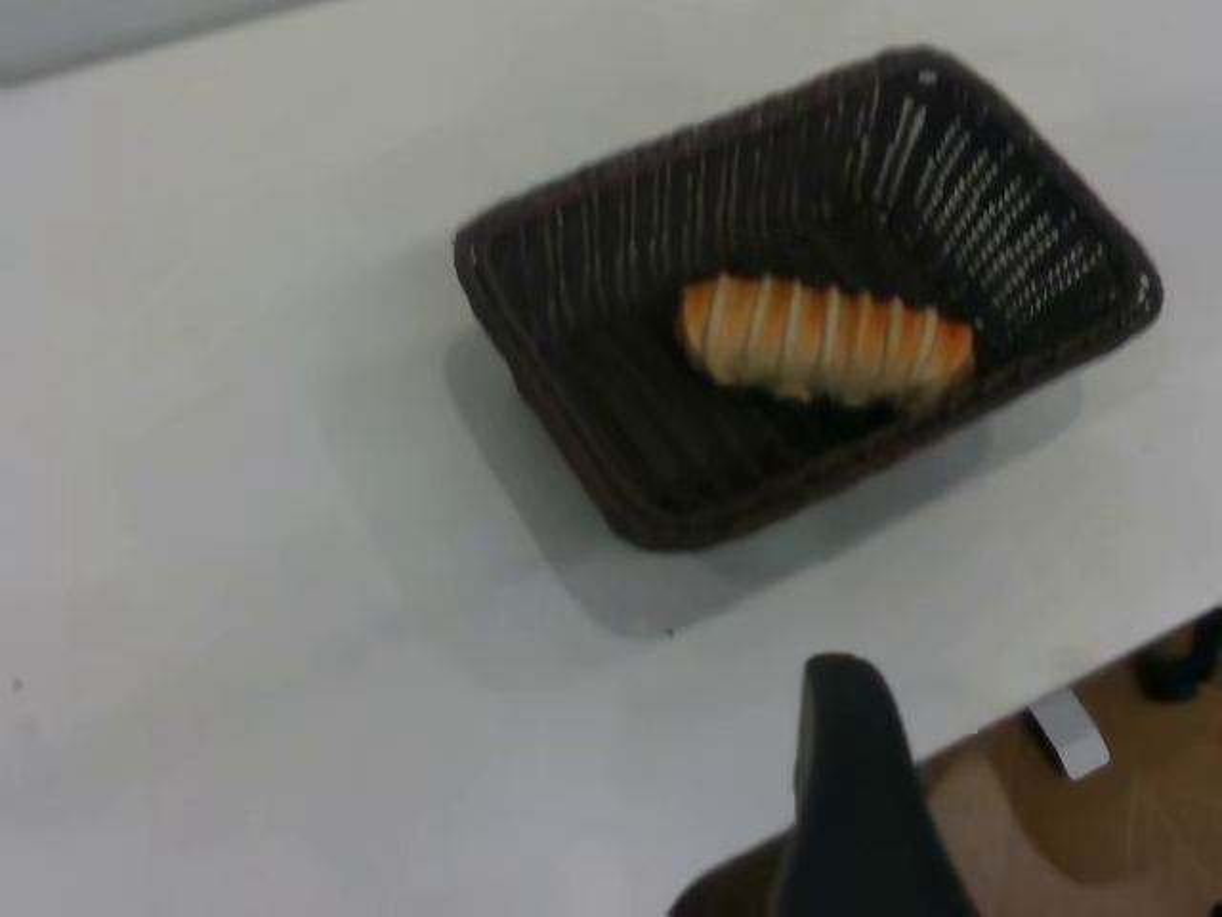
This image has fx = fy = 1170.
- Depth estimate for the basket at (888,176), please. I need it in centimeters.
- 65.1 cm or so.
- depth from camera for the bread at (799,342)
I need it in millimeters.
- The bread at (799,342) sits about 559 mm away.
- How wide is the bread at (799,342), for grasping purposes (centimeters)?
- 5.5 cm
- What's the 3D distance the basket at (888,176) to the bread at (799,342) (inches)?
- About 5.9 in.
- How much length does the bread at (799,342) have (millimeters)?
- It measures roughly 145 mm.
